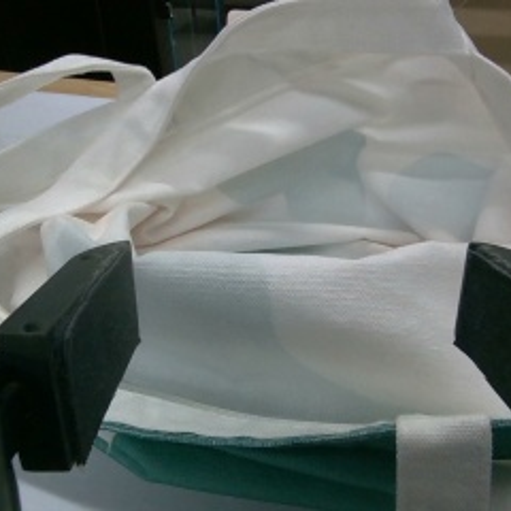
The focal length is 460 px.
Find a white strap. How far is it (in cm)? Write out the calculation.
Location: (443, 456)
Opposite edges: (397, 463), (490, 463)
Span in the image = 490 - 397 = 93 px
Actual span: about 2.4 cm
Depth = focal length * actual span / span in the image = 460 * 2.4 / 93 = 11.9 cm
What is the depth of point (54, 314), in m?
0.072
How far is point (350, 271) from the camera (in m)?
0.148
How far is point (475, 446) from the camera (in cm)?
11.9
